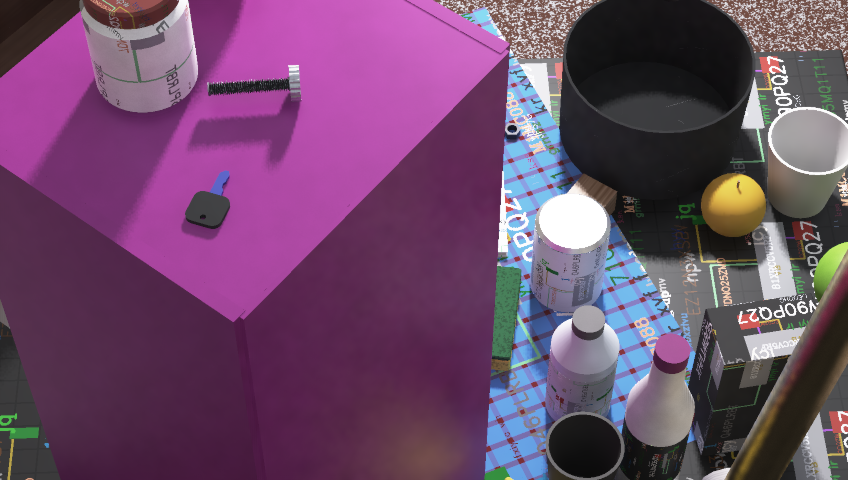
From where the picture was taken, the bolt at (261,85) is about 1.20 metres away.
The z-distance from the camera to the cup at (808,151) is 1.92 metres.
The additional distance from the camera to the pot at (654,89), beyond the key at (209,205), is 0.85 metres.
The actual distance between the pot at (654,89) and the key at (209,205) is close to 0.95 metres.
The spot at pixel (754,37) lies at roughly 3.32 metres from the camera.
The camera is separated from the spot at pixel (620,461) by 1.63 metres.
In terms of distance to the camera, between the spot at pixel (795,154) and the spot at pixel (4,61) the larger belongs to the spot at pixel (795,154).
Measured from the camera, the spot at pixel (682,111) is 1.99 metres away.
